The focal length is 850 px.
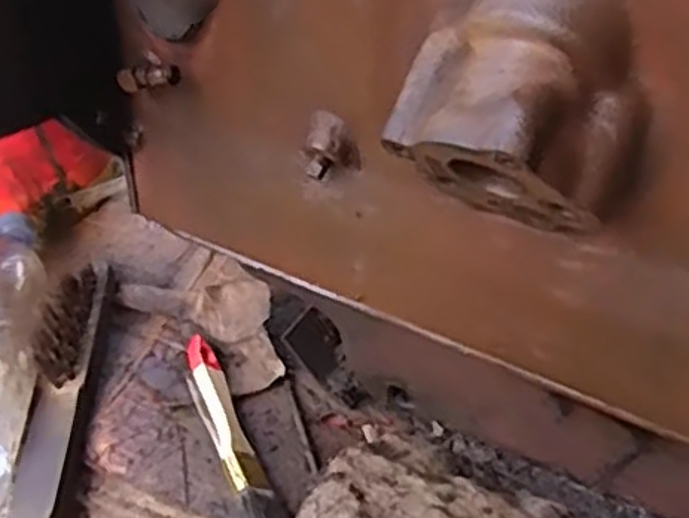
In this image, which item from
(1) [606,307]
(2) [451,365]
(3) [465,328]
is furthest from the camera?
(2) [451,365]

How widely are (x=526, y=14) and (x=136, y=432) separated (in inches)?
15.19

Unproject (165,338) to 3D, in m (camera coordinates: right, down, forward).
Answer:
(-0.131, 0.058, 0.619)

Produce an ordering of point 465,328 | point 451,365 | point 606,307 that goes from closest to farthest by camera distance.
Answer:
point 606,307 < point 465,328 < point 451,365

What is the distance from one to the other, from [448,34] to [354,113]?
0.076m

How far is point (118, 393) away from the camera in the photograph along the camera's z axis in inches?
23.05

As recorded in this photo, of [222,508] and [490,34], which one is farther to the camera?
[222,508]

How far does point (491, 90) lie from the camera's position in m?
0.310

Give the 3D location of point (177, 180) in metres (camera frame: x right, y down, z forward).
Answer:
(-0.098, -0.046, 0.495)

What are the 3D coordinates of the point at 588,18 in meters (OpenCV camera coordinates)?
(0.087, -0.086, 0.306)

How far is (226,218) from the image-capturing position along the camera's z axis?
486 mm

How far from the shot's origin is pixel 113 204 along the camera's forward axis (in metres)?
0.721

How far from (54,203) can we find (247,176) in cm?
29.6

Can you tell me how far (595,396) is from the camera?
1.339 ft

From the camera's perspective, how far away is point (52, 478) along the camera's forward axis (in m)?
0.523

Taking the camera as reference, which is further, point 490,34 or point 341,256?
point 341,256

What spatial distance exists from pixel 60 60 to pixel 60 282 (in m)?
0.227

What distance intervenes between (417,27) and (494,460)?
0.281 m

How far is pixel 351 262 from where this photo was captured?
0.448 m

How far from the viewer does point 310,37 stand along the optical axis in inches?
15.29

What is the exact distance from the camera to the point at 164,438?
562mm

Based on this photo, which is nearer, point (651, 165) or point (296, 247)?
point (651, 165)

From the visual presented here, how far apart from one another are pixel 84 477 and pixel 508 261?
0.318m
